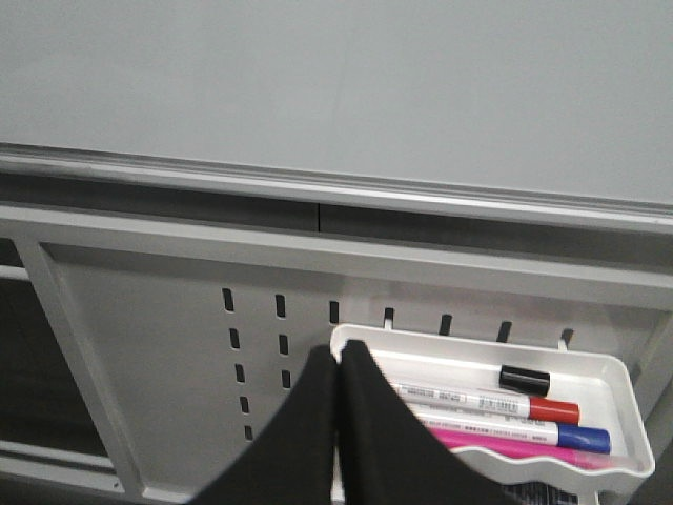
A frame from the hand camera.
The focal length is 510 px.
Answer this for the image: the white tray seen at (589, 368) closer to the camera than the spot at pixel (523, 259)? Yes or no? no
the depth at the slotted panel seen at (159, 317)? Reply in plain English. The slotted panel seen at (159, 317) sits about 395 millimeters away.
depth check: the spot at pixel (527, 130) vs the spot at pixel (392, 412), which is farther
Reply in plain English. I think the spot at pixel (527, 130).
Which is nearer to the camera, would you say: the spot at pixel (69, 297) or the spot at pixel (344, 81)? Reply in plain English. The closer one is the spot at pixel (344, 81).
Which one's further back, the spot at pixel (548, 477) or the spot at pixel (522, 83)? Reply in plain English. Probably the spot at pixel (548, 477).
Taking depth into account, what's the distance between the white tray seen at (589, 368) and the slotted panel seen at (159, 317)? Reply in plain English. I get 315 millimeters.
